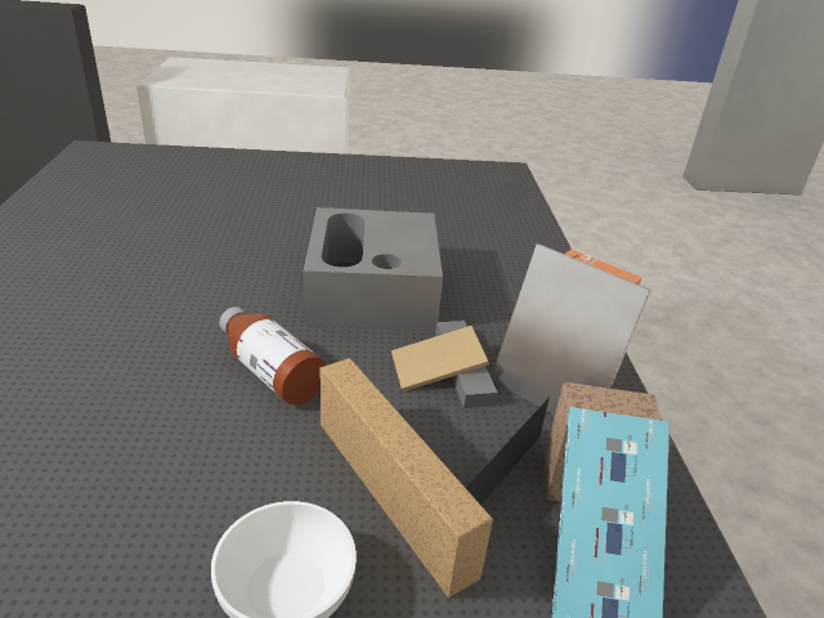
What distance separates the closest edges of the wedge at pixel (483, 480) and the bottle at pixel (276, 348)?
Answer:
0.18 meters
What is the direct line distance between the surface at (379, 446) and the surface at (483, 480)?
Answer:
0.09 meters
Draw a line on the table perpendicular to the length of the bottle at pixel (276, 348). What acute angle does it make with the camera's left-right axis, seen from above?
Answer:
46°
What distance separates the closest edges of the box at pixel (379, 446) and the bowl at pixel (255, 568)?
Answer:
0.05 meters
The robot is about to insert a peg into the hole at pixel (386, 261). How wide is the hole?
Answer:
0.03 meters
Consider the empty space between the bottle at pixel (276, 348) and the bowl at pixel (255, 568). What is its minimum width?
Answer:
0.14 meters
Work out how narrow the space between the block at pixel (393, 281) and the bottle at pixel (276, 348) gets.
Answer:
0.05 meters
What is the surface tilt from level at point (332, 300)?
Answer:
90°
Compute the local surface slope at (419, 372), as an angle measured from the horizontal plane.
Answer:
17°
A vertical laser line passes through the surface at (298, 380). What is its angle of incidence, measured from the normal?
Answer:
90°
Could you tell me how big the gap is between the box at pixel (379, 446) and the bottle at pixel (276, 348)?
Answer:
0.04 meters
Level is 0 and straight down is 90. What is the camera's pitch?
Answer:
33°
